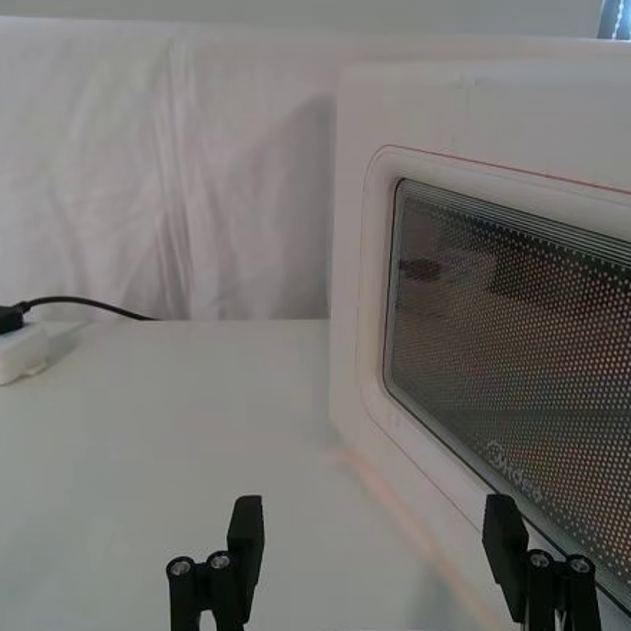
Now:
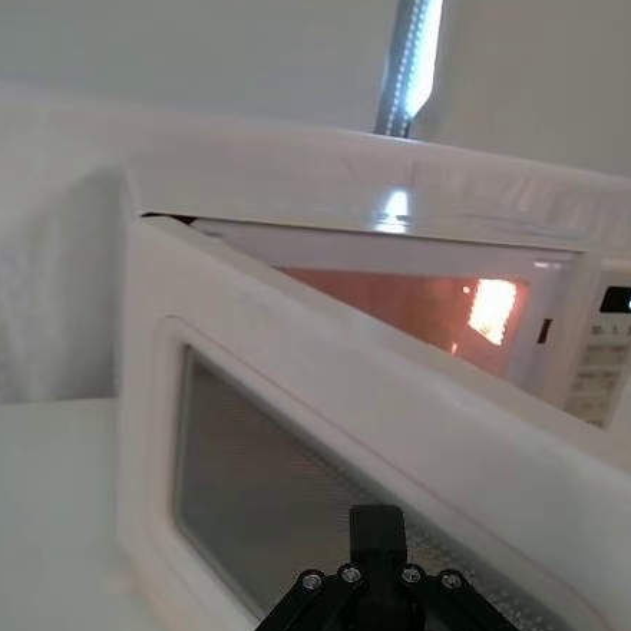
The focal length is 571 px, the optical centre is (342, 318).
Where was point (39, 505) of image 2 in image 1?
[261, 391]
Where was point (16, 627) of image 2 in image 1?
[241, 476]
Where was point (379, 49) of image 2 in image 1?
out of view
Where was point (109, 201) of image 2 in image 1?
[322, 129]
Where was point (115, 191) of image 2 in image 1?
[327, 118]
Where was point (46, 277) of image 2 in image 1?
[268, 206]
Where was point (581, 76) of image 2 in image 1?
out of view
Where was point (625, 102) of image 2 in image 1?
out of view
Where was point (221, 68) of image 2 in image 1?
[426, 5]
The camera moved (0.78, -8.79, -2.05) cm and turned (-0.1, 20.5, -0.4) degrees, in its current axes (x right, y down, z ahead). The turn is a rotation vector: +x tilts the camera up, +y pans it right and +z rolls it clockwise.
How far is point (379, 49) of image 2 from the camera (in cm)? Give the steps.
In image 1: out of view, so can't triangulate
Depth ~ 90.6 cm
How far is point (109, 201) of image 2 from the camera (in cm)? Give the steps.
In image 1: (322, 129)
Lens distortion: small
Without the rotation = (322, 129) rotated by (0.1, -20.5, 0.4) degrees = (107, 112)
Disparity in y = 112 - 201 = -89 px
Pixels from centre = 112 - 318 = -206 px
Depth = (focal length * move down - pixels from centre * move ahead) / disparity = (571 * (-8.79) - (-206) * (-2.05)) / (-89) = (-5019.09 - 422.3) / (-89) = -5441.39 / (-89) = 61.1 cm
